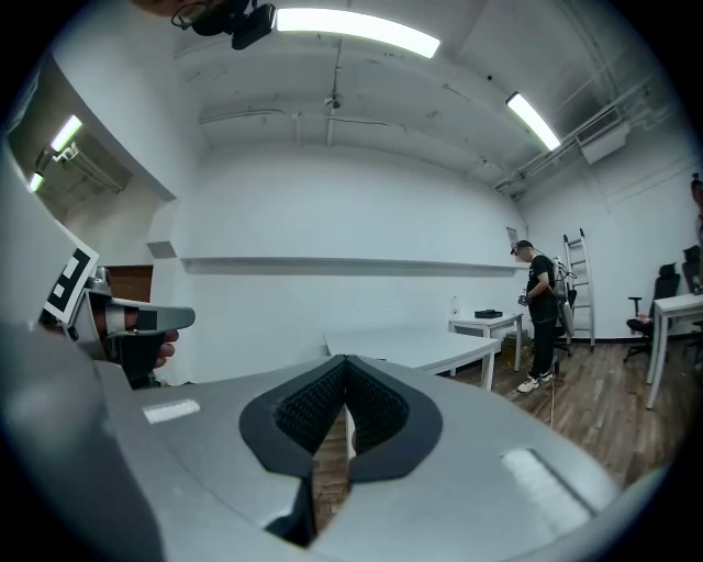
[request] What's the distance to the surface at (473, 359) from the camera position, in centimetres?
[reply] 72.2 centimetres.
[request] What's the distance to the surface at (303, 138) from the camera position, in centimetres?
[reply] 169.0 centimetres.
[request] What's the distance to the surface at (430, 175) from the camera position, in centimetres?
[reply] 200.1 centimetres.
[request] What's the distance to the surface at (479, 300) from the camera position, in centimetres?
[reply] 195.1 centimetres.
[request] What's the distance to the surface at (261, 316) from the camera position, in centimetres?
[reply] 146.2 centimetres.
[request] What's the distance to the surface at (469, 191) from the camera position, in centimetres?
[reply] 211.7 centimetres.
